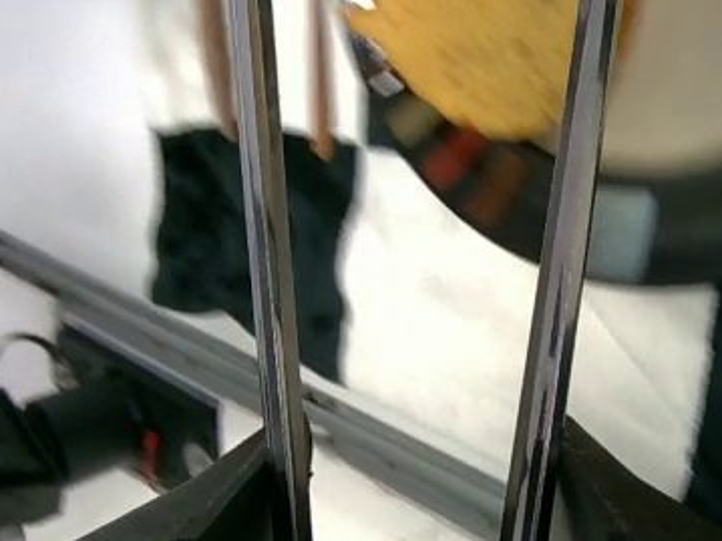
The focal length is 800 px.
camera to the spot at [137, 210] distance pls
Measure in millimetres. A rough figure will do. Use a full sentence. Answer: The range from the camera to the spot at [137, 210] is 480 millimeters.
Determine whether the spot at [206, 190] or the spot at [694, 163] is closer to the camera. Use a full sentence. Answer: For the spot at [206, 190] versus the spot at [694, 163], closer to the camera is the spot at [694, 163].
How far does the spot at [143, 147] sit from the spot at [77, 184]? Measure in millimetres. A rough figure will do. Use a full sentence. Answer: Between the spot at [77, 184] and the spot at [143, 147], the distance is 95 millimeters.
